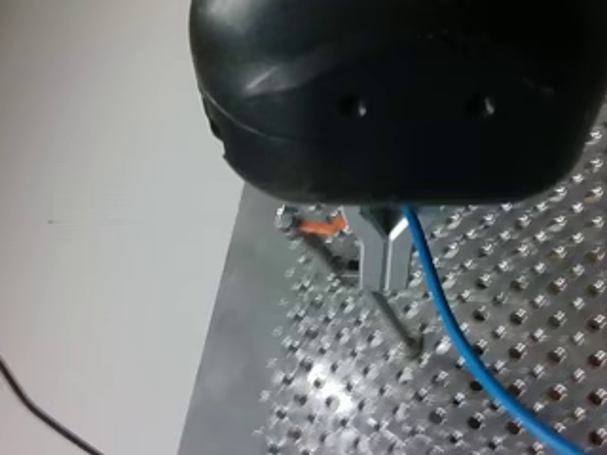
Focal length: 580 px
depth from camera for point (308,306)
36.3 centimeters.
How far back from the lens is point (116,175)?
47.2 centimeters.
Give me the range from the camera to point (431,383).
31.7 centimeters.
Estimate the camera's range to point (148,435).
36.1 centimeters.
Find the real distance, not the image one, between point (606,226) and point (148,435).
30.0 centimeters.
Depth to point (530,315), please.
31.4 centimeters.
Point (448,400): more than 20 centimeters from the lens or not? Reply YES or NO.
YES.
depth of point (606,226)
32.3 centimeters.
